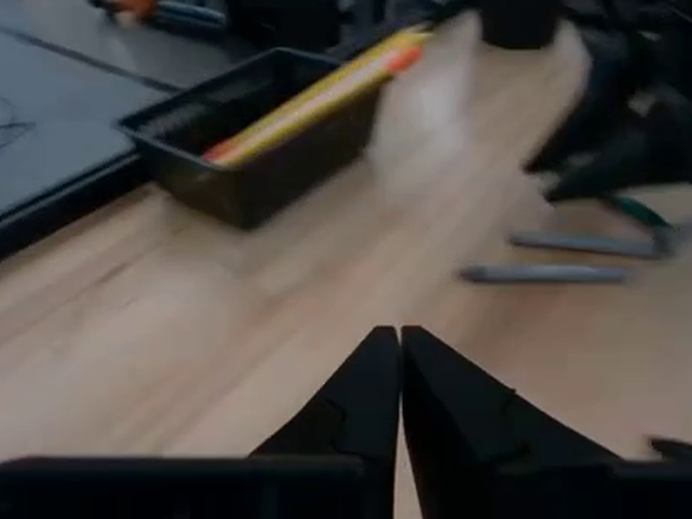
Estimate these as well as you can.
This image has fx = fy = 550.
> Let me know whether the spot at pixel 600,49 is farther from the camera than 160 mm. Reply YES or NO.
YES
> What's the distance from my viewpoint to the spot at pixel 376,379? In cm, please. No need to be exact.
8
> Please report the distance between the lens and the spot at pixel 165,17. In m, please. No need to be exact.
3.36
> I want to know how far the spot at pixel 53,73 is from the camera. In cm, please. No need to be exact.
297
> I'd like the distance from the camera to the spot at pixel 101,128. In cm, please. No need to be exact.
244
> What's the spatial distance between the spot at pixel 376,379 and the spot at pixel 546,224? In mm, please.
274
